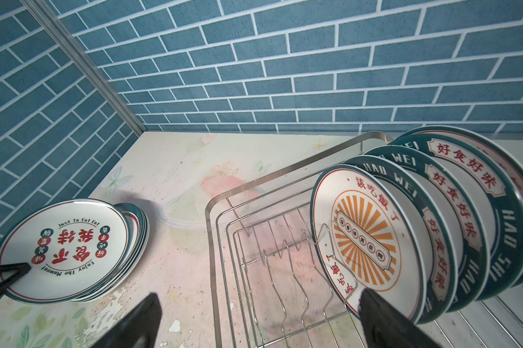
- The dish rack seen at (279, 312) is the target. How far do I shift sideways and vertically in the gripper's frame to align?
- right by 0.037 meters, down by 0.219 meters
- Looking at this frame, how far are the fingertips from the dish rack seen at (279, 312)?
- 0.260 meters
